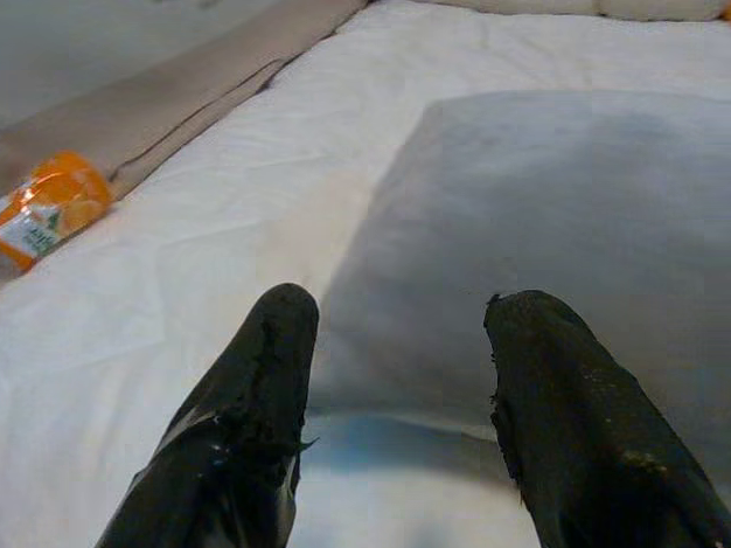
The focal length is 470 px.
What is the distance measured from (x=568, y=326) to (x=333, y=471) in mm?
167

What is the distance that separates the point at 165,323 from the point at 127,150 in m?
0.207

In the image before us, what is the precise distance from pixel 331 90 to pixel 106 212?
265 mm

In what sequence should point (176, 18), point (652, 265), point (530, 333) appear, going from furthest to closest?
1. point (176, 18)
2. point (652, 265)
3. point (530, 333)

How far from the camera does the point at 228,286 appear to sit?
0.297 metres

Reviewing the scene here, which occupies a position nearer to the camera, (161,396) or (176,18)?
(161,396)

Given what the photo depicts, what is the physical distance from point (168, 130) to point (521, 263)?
0.389 m

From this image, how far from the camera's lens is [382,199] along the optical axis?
22.1cm

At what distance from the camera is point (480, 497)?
20.6cm

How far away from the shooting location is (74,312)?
285 mm

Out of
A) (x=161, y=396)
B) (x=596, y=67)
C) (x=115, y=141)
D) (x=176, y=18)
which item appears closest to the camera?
(x=161, y=396)

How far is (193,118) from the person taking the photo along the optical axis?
457 millimetres

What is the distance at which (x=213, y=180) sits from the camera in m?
0.383

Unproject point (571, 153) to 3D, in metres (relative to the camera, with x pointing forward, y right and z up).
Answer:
(0.177, 0.078, 0.045)

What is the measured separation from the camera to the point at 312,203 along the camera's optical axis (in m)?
0.357

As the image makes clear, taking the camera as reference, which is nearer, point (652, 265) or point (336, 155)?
point (652, 265)

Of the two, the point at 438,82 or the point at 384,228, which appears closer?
the point at 384,228

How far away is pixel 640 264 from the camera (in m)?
0.151

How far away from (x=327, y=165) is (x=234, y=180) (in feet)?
0.254

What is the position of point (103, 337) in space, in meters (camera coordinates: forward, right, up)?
(0.272, -0.151, -0.036)

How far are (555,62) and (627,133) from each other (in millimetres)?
481

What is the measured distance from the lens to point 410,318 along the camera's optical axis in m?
0.171

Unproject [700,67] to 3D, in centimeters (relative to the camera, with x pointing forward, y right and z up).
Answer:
(58.1, 41.6, 25.7)
